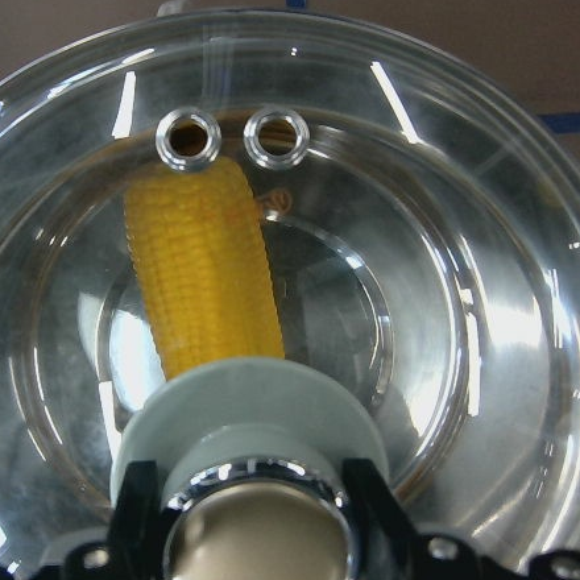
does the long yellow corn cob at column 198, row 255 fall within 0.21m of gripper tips Yes.
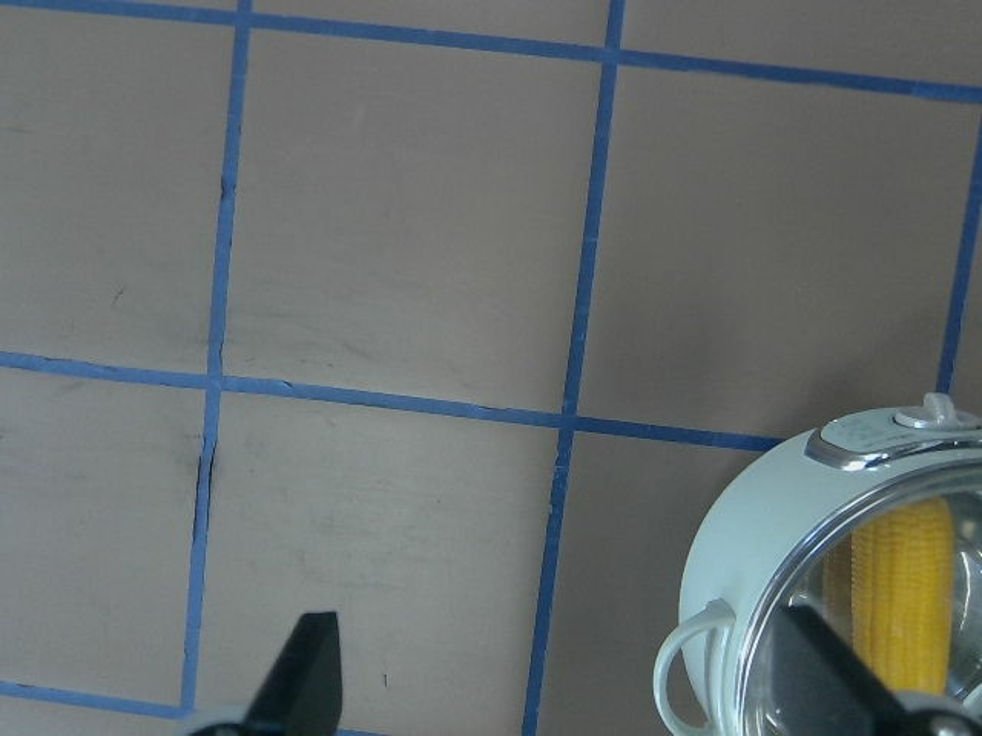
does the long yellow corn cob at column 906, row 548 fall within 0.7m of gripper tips Yes.
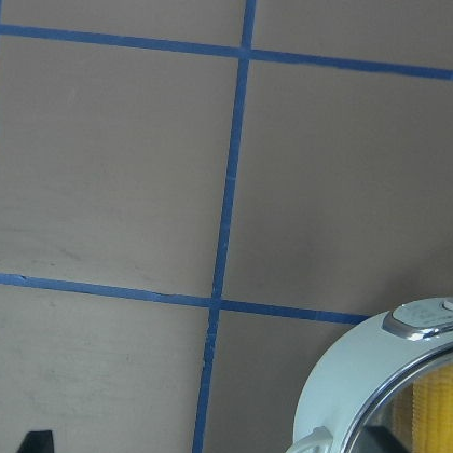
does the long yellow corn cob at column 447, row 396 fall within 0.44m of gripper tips Yes.
